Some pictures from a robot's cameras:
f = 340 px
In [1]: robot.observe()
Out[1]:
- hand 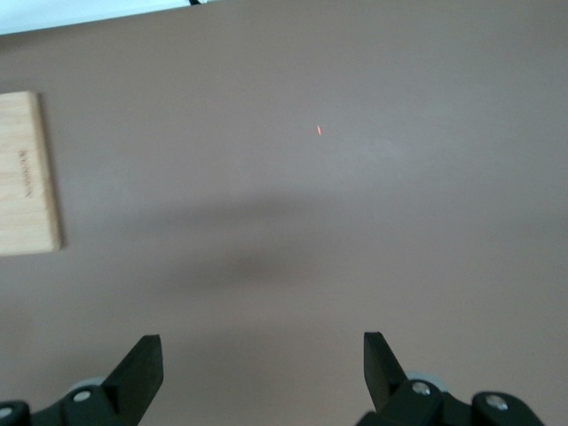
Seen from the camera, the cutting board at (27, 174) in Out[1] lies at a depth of 20.2 in.
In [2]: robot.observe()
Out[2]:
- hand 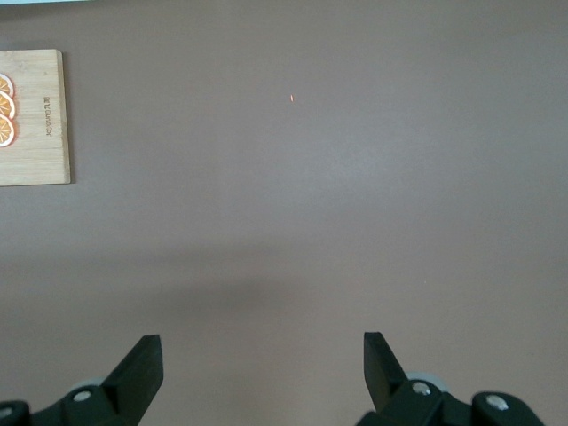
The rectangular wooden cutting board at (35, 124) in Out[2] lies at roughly 24.2 in from the camera.
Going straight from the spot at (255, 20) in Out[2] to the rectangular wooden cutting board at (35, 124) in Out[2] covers 17.2 in.
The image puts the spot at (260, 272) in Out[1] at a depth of 20.3 in.
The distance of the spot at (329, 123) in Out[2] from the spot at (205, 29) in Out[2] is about 10.9 in.
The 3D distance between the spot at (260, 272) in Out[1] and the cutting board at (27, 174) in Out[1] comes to 15.0 in.
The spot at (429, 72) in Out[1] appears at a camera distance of 18.2 in.
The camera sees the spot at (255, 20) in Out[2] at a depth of 23.8 in.
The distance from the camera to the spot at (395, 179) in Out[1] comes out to 19.0 in.
